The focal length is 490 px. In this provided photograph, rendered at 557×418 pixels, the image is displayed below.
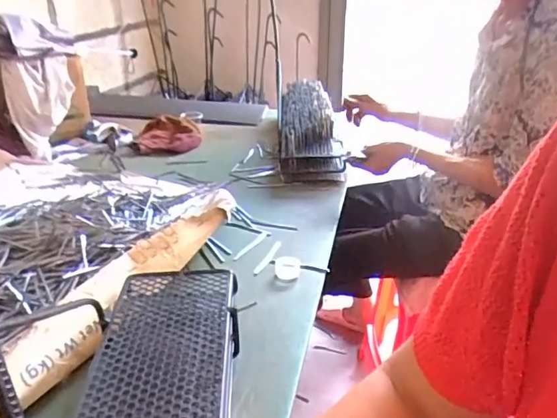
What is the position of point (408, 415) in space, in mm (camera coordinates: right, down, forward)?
(87, 139, 325)

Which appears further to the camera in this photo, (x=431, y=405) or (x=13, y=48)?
(x=13, y=48)

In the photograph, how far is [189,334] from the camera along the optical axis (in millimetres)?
645

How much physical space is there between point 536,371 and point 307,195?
91.3cm

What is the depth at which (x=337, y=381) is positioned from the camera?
1.418m

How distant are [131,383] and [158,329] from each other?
2.74 inches

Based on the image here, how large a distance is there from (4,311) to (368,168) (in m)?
0.742

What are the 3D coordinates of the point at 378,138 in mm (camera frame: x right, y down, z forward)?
(273, -191, 1316)

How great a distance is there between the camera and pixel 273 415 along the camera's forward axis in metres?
0.558

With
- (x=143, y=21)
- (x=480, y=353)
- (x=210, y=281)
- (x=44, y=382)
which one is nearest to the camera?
(x=480, y=353)

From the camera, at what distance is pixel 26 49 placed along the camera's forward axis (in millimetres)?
1263

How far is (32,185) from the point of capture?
116.7cm

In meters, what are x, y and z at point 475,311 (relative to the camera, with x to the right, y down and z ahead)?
(0.115, 0.060, 0.279)

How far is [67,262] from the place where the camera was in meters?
0.801

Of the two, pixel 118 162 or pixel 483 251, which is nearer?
pixel 483 251

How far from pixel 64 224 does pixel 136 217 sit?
126 mm

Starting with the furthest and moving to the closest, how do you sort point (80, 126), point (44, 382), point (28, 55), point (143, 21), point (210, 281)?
point (143, 21), point (80, 126), point (28, 55), point (210, 281), point (44, 382)

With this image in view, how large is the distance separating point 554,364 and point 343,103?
114.5cm

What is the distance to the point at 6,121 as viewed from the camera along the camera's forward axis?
1391 mm

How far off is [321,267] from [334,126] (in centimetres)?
53.7

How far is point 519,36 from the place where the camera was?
877mm

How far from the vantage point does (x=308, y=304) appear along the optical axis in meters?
0.760

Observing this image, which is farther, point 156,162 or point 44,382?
point 156,162
